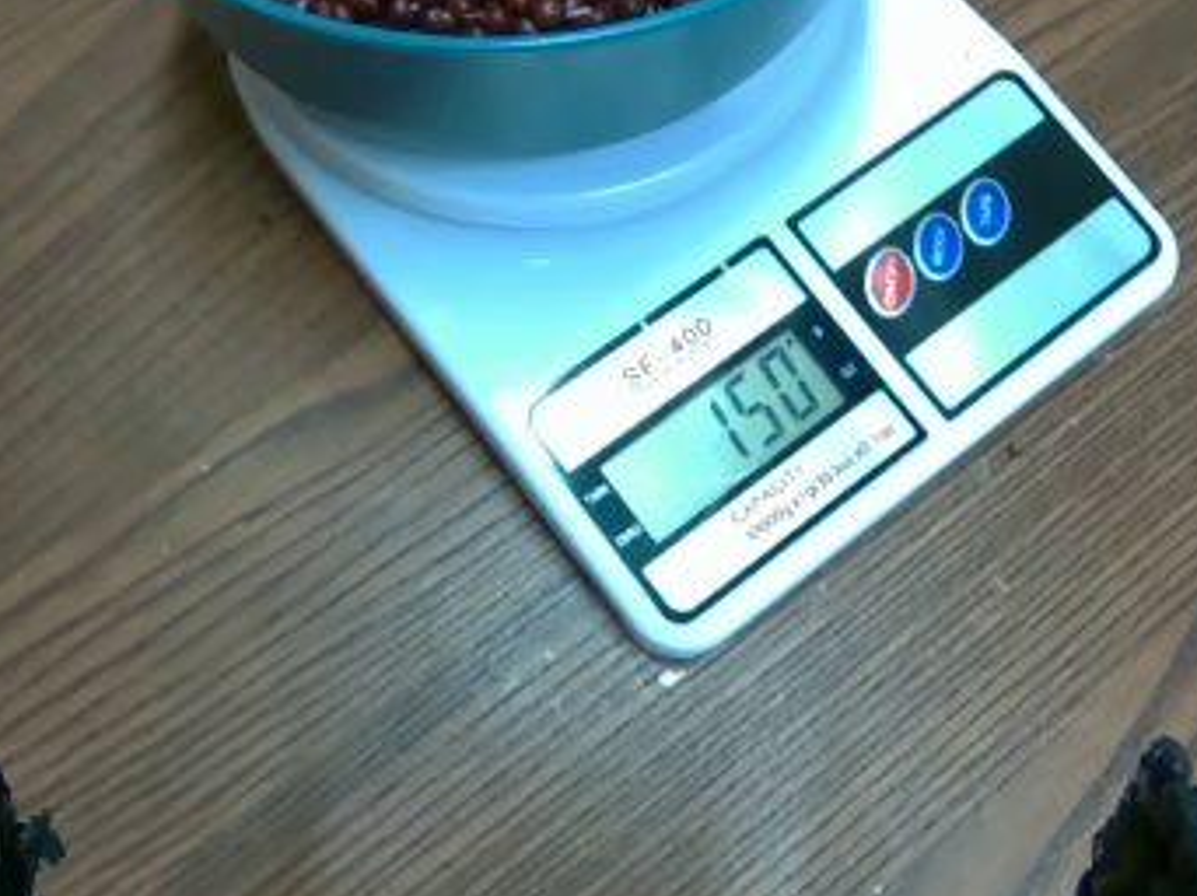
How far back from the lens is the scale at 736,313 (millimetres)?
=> 243 millimetres
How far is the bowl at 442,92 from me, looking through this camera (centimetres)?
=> 18.5 centimetres
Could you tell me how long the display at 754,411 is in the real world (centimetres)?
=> 5.1 centimetres
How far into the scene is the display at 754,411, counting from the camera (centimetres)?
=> 23.9 centimetres
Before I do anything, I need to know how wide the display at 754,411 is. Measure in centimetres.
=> 2.0 centimetres
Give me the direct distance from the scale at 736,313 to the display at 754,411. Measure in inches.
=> 0.8 inches
